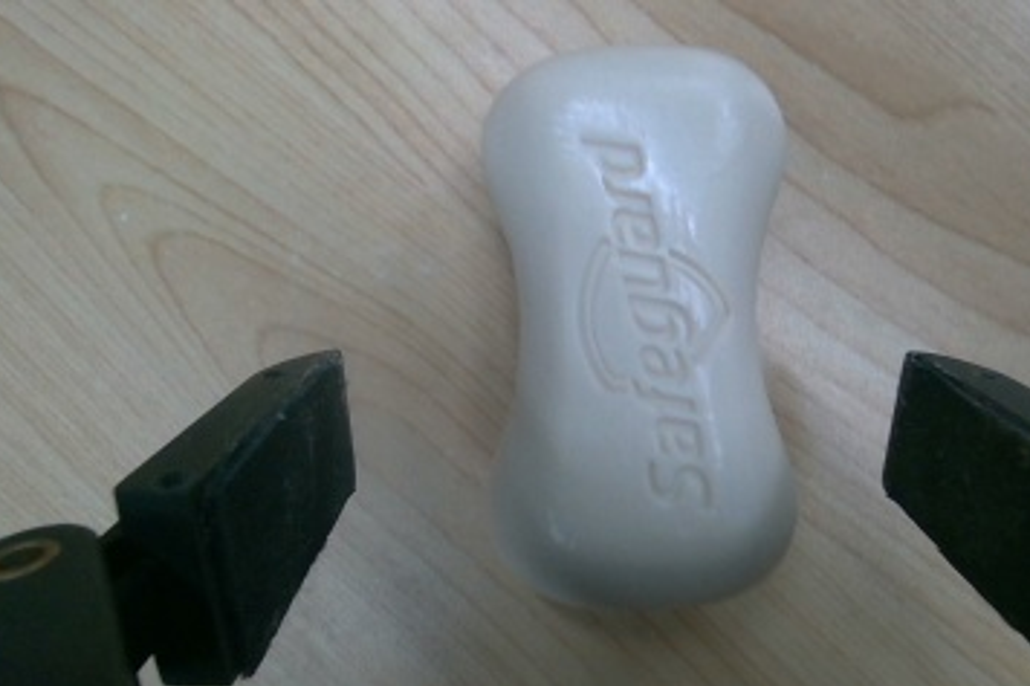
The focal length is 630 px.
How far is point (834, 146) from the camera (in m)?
0.124
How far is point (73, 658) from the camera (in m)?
0.047
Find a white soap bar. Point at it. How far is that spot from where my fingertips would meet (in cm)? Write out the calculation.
Where the fingertips would meet: pixel (618, 383), depth ≈ 11.2 cm
White soap bar: pixel (637, 328), depth ≈ 9.3 cm
Ahead = object depth - fingertip depth = 9.3 - 11.2 = -1.9 cm
Right of the fingertips ≈ 0.1 cm
Down from the fingertips ≈ -0.9 cm
Straight-line distance = sqrt(ahead^2 + right^2 + down^2) = sqrt((-1.9)^2 + 0.1^2 + (-0.9)^2) = 2.1 cm
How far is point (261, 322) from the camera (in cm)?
12.7
